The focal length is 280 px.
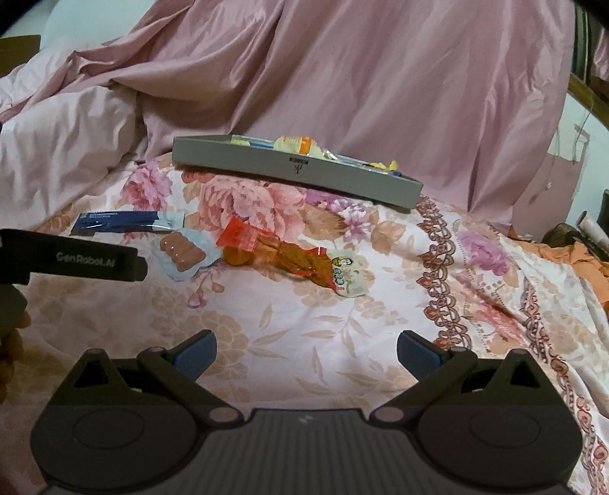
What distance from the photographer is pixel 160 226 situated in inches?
12.79

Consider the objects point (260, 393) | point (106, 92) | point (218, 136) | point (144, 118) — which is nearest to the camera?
point (260, 393)

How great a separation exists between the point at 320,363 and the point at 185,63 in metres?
0.49

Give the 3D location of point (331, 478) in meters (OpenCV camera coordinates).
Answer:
(0.004, 0.037, 0.038)

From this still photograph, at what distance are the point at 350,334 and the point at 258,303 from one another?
0.308 feet

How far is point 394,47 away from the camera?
454 mm

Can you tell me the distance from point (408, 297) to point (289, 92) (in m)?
0.53

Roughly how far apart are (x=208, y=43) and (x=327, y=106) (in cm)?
30.1

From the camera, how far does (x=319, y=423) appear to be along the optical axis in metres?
0.05

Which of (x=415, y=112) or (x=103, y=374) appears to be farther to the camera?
(x=415, y=112)

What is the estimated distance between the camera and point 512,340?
0.27 metres

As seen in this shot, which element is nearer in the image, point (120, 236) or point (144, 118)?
point (120, 236)

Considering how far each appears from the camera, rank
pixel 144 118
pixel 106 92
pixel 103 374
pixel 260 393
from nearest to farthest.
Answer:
pixel 103 374 → pixel 260 393 → pixel 106 92 → pixel 144 118

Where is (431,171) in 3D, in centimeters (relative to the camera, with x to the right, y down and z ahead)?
(31.3, -23.6, 63.4)

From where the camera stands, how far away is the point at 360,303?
0.969 feet

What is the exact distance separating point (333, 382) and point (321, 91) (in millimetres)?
599

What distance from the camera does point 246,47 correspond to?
0.43 m

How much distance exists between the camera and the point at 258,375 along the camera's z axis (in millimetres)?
207

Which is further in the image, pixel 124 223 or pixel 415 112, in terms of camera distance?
pixel 415 112

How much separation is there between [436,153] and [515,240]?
11.32 inches

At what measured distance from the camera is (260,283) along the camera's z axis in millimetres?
295

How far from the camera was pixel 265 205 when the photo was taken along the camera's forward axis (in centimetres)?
35.3

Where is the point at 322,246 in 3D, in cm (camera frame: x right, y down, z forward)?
(2.0, -2.3, 35.5)
